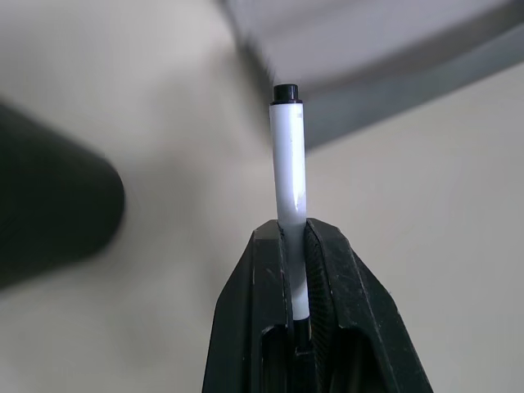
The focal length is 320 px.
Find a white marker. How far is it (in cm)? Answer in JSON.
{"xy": [286, 110], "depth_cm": 8.8}
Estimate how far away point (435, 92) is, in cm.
16.6
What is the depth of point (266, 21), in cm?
16.7
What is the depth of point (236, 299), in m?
0.067
